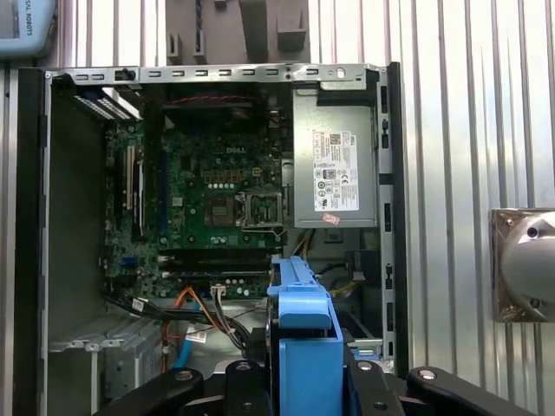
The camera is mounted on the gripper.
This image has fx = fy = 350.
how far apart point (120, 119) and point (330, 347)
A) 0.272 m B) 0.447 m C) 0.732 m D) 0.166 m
B) 0.447 m
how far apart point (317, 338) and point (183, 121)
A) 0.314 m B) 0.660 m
A) 0.314 m
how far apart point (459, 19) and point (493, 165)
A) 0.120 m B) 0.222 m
B) 0.222 m
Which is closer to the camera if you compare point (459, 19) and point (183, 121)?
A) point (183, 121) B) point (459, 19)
A) point (183, 121)
